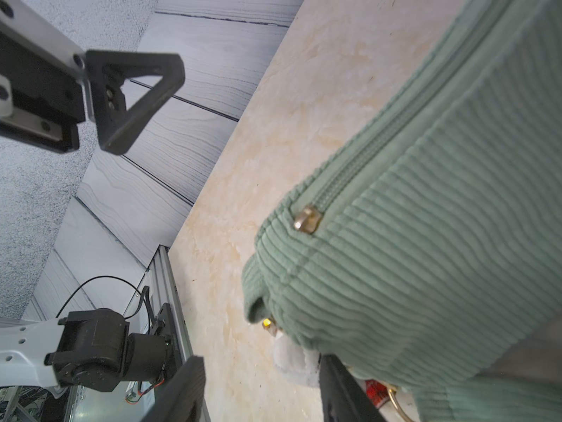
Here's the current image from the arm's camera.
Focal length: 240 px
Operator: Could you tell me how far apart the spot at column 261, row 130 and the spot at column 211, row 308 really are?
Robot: 29.4 cm
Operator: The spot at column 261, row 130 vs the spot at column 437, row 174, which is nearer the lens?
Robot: the spot at column 437, row 174
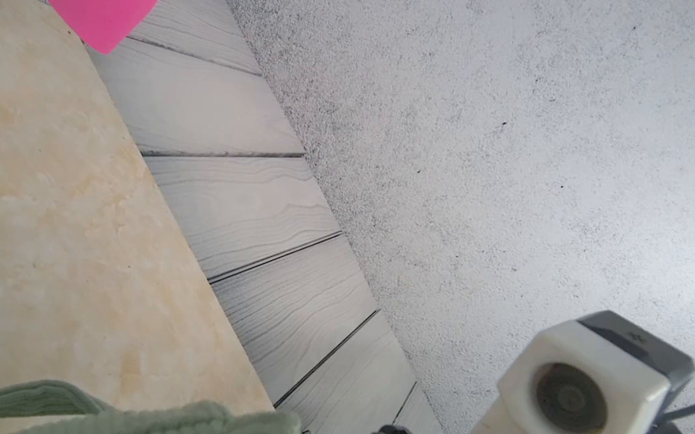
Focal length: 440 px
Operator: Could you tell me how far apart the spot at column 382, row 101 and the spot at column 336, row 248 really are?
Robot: 21.2 cm
